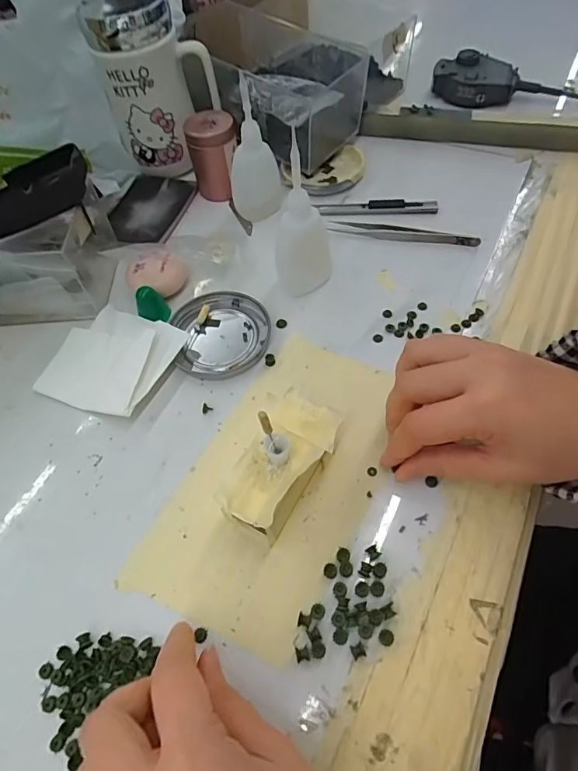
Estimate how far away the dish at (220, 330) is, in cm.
35.1
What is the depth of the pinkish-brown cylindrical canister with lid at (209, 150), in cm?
42.5
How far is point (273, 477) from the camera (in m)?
0.248
